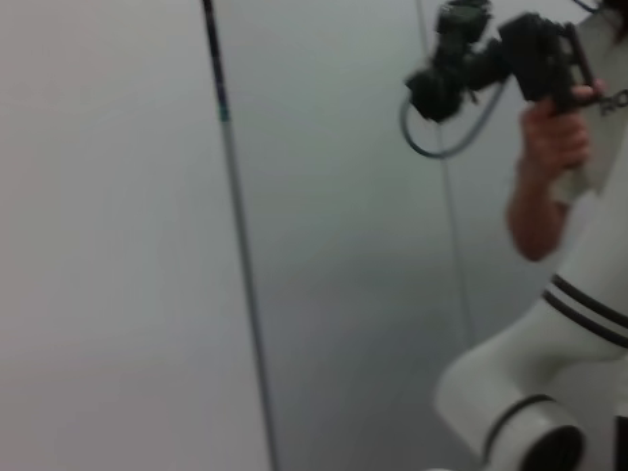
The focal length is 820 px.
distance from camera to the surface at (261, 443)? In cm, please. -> 95.1 cm
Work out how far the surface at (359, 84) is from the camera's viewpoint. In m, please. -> 1.563 m
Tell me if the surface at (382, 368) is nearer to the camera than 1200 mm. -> No
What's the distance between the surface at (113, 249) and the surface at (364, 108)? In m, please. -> 0.754 m
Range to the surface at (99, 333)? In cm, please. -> 92.3 cm
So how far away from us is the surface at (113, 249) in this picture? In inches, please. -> 36.5 in
